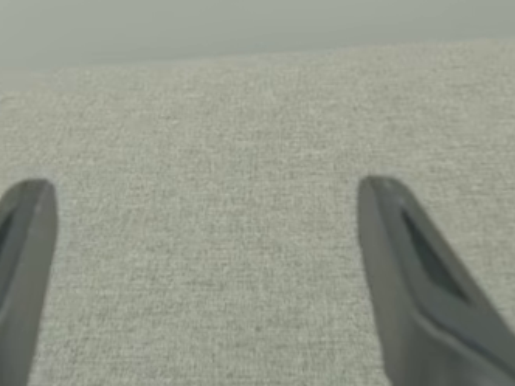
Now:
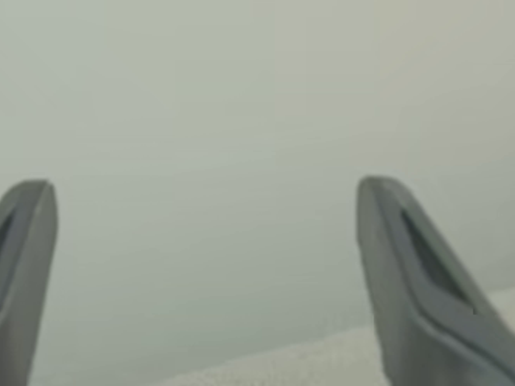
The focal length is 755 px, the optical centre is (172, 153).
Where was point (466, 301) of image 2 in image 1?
on the gripper
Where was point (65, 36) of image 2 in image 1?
out of view
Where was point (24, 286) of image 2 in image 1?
on the gripper
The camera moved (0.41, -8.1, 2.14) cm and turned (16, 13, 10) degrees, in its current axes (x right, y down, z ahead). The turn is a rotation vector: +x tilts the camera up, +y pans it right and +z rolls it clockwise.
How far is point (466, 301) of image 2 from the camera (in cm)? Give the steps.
In image 1: it moves with the camera, so can't triangulate
Depth ≈ 8.5 cm
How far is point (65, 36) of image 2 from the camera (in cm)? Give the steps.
In image 1: out of view, so can't triangulate
Depth ≈ 57.5 cm
